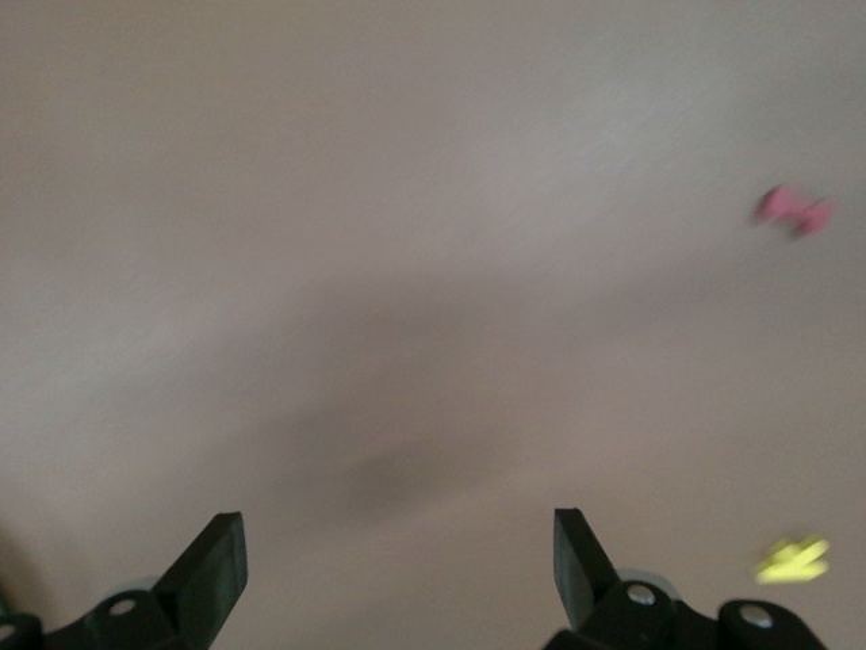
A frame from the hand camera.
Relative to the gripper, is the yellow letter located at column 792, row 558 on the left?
no

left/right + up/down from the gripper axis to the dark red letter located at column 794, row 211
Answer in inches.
The gripper should go 8.3 in to the right and 4.3 in up.

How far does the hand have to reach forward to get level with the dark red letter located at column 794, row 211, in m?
I'd say 0.135 m.

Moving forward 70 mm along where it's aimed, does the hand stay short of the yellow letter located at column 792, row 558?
yes

